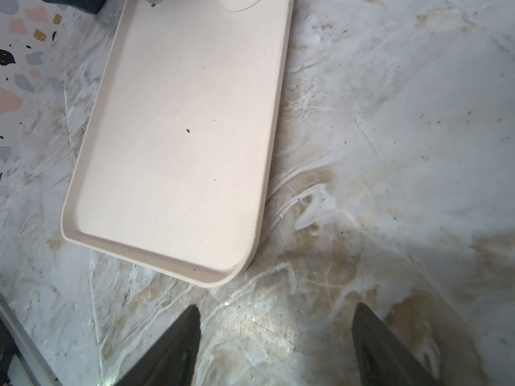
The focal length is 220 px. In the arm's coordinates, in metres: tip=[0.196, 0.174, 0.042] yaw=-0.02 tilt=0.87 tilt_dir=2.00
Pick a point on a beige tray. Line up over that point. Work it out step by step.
Beige tray: at (164, 204)
Going straight down, the gripper lands at: (304, 305)
Offset right in the image ≈ -0.127 m
Offset up in the image ≈ 0.065 m
Image right, in the arm's axes = (cos(yaw), sin(yaw)) = (cos(-0.02), sin(-0.02)) = (1.000, -0.020)
Image up, in the arm's axes = (-sin(yaw), cos(yaw)) = (0.020, 1.000)
Move = offset right × image right + offset up × image up = -0.127 × (1.000, -0.020) + 0.065 × (0.020, 1.000) = (-0.126, 0.068) m
Goal = tip + move = (0.196, 0.174) + (-0.126, 0.068) = (0.070, 0.242) m
Distance to move = √((-0.126)² + 0.068²) = 0.143 m
Lined up before moving (within 0.02 m)? 0.143 ≥ 0.02, so no
